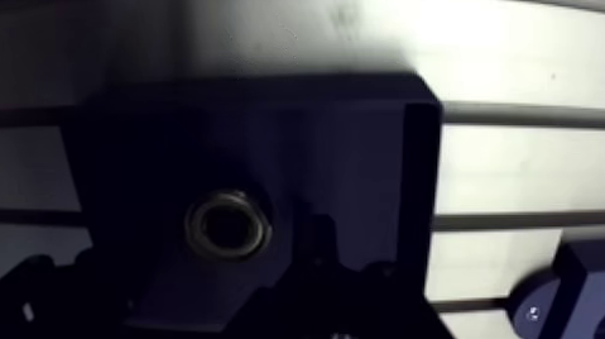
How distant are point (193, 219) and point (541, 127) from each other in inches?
5.59

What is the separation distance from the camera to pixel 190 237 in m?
0.182

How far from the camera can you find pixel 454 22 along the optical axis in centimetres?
16.1

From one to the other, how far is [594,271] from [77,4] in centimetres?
24.0

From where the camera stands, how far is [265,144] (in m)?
0.178

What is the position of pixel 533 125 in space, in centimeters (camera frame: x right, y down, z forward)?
(9.3, -1.8, 18.0)

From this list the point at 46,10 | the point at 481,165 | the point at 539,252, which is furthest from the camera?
the point at 539,252

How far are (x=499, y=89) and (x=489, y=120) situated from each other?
0.015 metres

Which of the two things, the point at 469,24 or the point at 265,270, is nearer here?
the point at 469,24

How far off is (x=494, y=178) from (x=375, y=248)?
0.189 ft

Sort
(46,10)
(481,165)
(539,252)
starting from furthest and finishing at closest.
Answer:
1. (539,252)
2. (481,165)
3. (46,10)

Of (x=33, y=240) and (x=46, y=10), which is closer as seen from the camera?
(x=46, y=10)

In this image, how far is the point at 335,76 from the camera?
16.8cm

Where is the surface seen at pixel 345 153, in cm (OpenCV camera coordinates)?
(1.6, -0.6, 18.0)

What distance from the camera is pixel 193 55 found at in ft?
0.551

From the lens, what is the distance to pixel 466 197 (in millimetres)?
193

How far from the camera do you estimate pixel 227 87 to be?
0.162 metres

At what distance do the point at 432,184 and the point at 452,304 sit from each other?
90 millimetres

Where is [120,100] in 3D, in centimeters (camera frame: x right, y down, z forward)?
(-6.3, -2.4, 15.9)

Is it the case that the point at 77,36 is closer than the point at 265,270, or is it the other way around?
the point at 77,36

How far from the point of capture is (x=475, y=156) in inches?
7.29

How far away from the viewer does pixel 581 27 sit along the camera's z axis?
159mm

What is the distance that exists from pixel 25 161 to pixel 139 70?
7.3 cm
